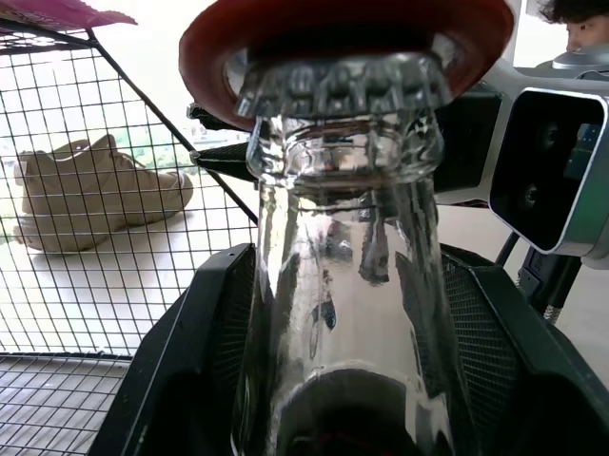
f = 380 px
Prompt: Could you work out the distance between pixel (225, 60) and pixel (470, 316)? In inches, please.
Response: approx 2.5 in

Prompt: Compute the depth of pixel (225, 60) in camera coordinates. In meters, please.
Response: 0.064 m, roughly.

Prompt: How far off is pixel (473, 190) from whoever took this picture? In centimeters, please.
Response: Roughly 14.1 cm from the viewpoint.

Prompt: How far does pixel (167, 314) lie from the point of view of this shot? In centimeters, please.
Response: Maybe 6.9 cm.

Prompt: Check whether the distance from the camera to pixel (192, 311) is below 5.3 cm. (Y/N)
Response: N

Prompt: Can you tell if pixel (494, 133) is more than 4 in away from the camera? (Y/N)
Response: Y

